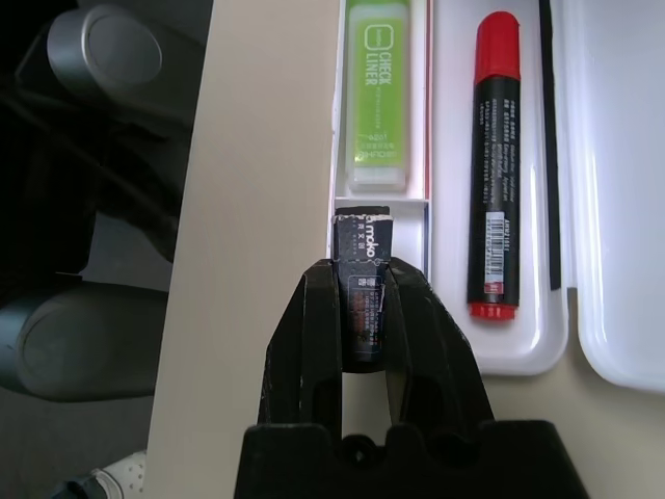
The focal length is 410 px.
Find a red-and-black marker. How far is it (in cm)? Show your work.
Pixel: (493, 293)
Opposite edges: (471, 165), (518, 166)
Size in the image = √((518 − 471)² + (166 − 165)²) = 47 px
Physical size ≈ 1.6 cm
Distance = focal length × physical size ÷ size in the image = 410 × 1.6 ÷ 47 = 14.0 cm
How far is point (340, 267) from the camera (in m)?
0.118
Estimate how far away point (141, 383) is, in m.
0.326
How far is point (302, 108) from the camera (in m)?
0.177
